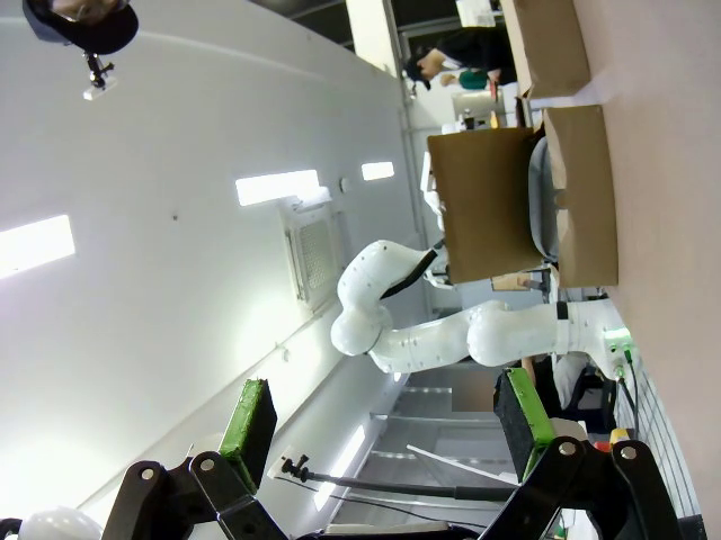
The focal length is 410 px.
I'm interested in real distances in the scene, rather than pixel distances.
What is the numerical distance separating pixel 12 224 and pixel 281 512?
97.60 inches

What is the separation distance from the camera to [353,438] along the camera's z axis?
3.762m

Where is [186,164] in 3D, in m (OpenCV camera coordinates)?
(-0.979, -0.636, 2.111)

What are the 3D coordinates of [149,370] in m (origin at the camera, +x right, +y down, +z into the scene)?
(-1.066, 0.470, 1.850)

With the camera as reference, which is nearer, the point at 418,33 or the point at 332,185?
the point at 332,185

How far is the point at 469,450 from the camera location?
11.924 feet

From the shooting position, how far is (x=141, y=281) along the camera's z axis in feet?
6.026

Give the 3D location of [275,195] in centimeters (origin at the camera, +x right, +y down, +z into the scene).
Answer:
(-60.9, -59.2, 286.1)

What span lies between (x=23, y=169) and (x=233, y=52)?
1712mm

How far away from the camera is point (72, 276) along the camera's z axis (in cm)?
147.8

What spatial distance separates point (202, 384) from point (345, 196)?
96.13 inches

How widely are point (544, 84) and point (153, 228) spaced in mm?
1932

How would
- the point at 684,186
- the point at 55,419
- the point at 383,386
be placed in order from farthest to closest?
the point at 383,386
the point at 55,419
the point at 684,186

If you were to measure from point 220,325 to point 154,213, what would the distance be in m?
0.794

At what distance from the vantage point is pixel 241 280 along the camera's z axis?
8.400ft

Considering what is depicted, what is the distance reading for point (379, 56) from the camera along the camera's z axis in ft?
18.898

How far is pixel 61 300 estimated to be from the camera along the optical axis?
4.663 feet

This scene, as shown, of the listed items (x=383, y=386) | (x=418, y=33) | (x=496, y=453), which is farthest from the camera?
(x=418, y=33)

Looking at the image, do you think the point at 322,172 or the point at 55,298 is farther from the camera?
the point at 322,172

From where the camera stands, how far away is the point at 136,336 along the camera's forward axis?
1.795 meters

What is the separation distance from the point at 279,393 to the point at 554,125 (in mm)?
2672

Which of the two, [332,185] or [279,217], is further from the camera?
[332,185]

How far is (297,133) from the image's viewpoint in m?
3.229
